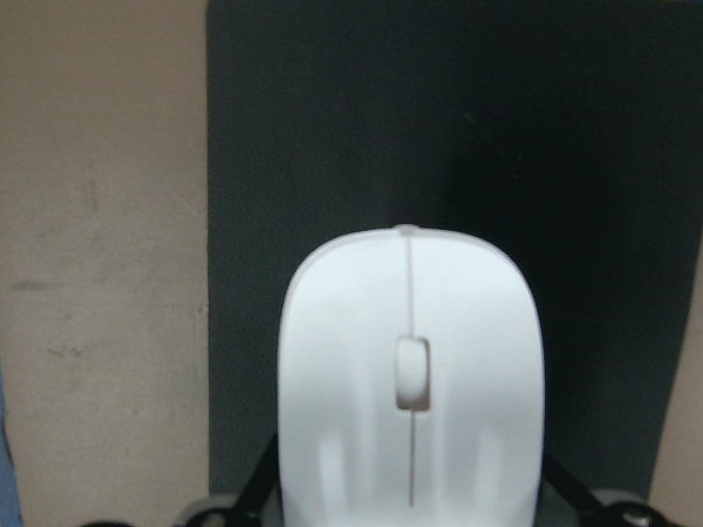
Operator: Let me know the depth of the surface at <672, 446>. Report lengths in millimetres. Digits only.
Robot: 199
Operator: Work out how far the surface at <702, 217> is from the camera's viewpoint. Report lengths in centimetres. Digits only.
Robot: 18
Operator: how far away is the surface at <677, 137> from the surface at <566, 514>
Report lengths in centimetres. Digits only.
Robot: 12
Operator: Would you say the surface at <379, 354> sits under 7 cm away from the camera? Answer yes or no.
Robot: No.
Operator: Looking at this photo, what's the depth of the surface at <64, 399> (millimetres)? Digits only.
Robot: 206
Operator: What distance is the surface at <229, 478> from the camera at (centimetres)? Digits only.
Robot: 21
